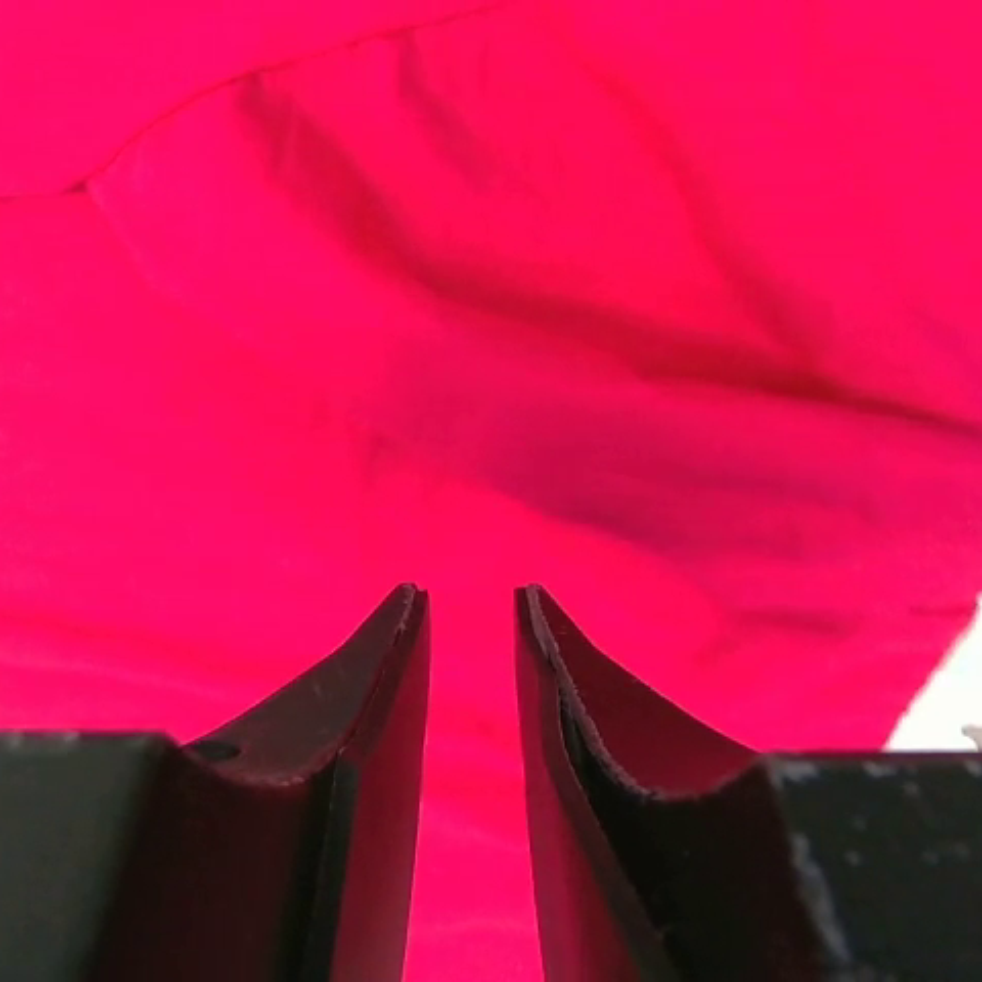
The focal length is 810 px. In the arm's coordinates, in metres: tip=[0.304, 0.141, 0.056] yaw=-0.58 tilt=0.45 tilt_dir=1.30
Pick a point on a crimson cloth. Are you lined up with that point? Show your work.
Crimson cloth: pixel (221, 316)
Spot straight below the gripper: (499, 498)
Offset right in the picture ≈ -0.061 m
Offset up in the picture ≈ 0.042 m
Picture right, in the arm's axes = (cos(yaw), sin(yaw)) = (cos(-0.58), sin(-0.58)) = (0.836, -0.548)
Picture up, in the arm's axes = (-sin(yaw), cos(yaw)) = (0.548, 0.836)
Move = offset right × picture right + offset up × picture up = -0.061 × (0.836, -0.548) + 0.042 × (0.548, 0.836) = (-0.028, 0.069) m
New position = tip + move = (0.304, 0.141) + (-0.028, 0.069) = (0.276, 0.210) m
Length of the move = √((-0.028)² + 0.069²) = 0.074 m
Lined up (within 0.02 m)? 0.074 ≥ 0.02, so no
